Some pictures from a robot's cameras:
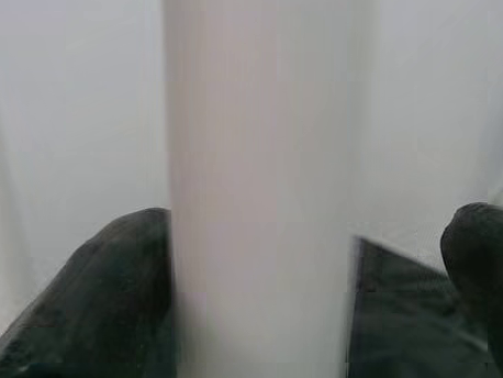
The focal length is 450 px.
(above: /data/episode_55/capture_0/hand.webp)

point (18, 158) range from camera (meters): 0.40
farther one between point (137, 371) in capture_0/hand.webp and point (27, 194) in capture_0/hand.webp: point (27, 194) in capture_0/hand.webp
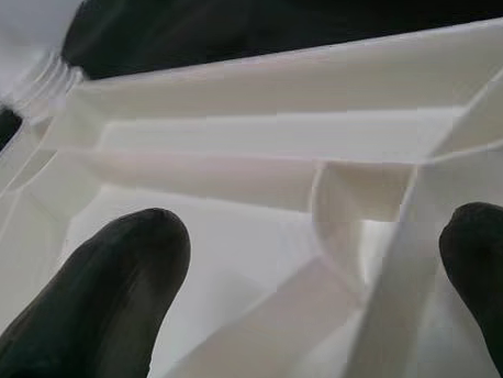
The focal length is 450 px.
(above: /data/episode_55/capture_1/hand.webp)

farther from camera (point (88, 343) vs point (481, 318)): point (481, 318)
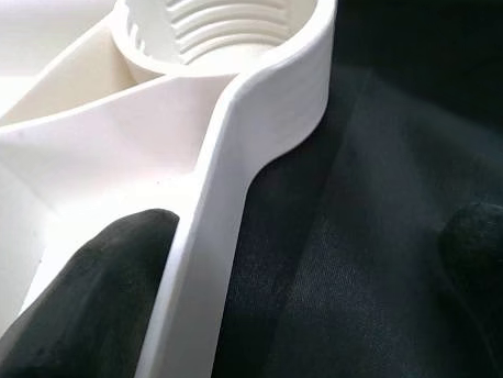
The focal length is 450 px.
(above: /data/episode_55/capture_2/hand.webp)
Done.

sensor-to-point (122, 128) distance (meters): 0.11
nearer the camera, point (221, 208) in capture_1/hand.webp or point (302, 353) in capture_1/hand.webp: point (302, 353) in capture_1/hand.webp
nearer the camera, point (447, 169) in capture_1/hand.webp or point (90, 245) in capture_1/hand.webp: point (90, 245) in capture_1/hand.webp
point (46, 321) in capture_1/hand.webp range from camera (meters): 0.06
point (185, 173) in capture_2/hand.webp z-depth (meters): 0.12
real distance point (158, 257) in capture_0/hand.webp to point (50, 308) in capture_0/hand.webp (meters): 0.02
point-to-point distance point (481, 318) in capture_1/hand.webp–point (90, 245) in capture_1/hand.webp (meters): 0.08
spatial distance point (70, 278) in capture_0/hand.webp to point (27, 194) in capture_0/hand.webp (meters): 0.38
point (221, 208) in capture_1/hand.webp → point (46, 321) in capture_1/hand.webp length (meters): 0.13
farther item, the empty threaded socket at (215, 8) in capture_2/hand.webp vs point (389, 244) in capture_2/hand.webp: empty threaded socket at (215, 8) in capture_2/hand.webp
